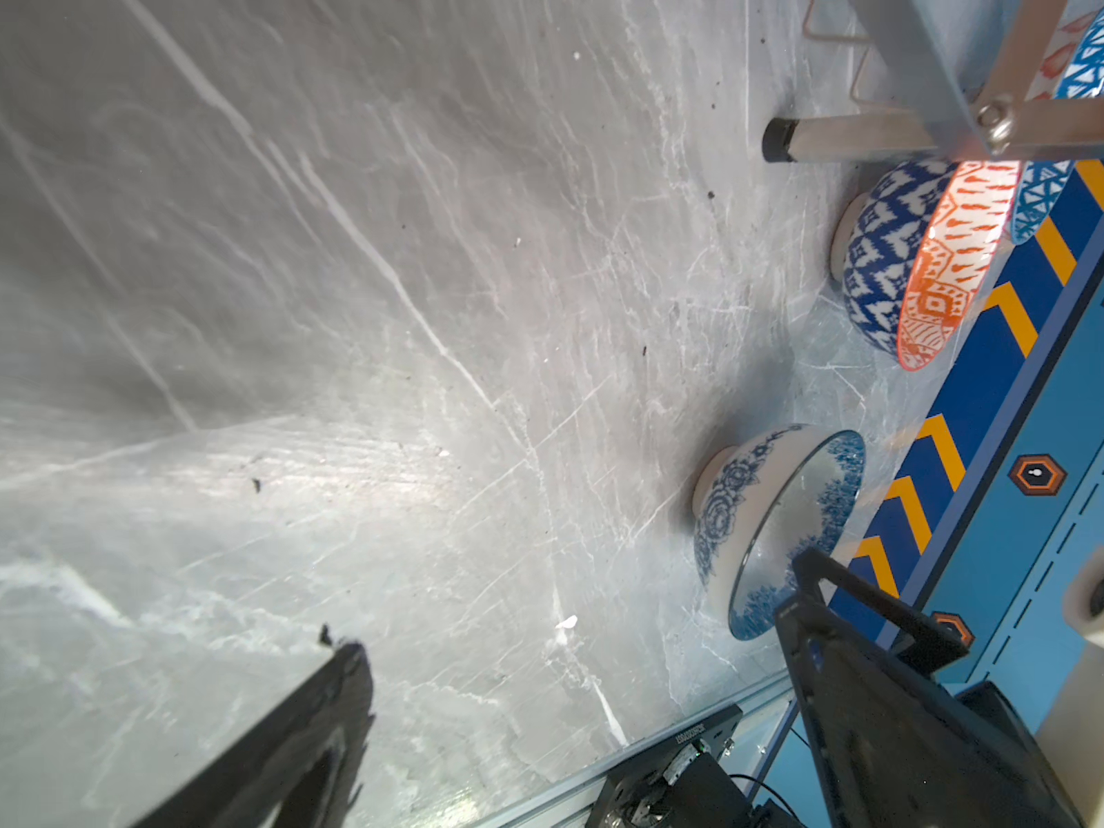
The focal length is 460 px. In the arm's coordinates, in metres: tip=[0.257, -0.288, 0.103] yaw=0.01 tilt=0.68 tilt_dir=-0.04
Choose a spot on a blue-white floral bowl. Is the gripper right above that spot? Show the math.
Blue-white floral bowl: at (777, 490)
Going straight down, the gripper lands at: (423, 463)
Gap right in the image: about 0.133 m
Gap up in the image: about -0.041 m
Image right, in the arm's axes = (cos(yaw), sin(yaw)) = (cos(0.01), sin(0.01)) = (1.000, 0.010)
Image up, in the arm's axes = (-sin(yaw), cos(yaw)) = (-0.010, 1.000)
Move = gap right * image right + gap up * image up = 0.133 * (1.000, 0.010) + (-0.041) * (-0.010, 1.000) = (0.133, -0.040) m
New position = tip + move = (0.257, -0.288) + (0.133, -0.040) = (0.390, -0.328) m
Distance to move = sqrt(0.133^2 + (-0.040)^2) = 0.139 m
Lined up (within 0.02 m)? 0.139 >= 0.02, so no
